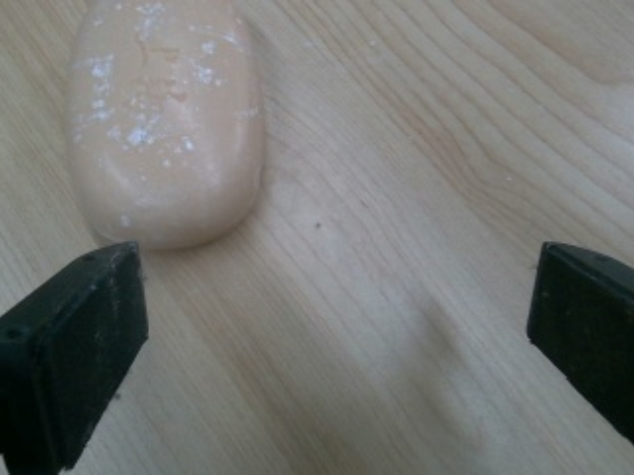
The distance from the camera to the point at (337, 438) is 4.6 in.
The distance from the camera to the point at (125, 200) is 4.4 in.
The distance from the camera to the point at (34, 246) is 5.1 in.
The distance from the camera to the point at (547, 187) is 5.6 in.
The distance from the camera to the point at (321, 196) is 5.5 in.
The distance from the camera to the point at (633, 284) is 2.8 in.
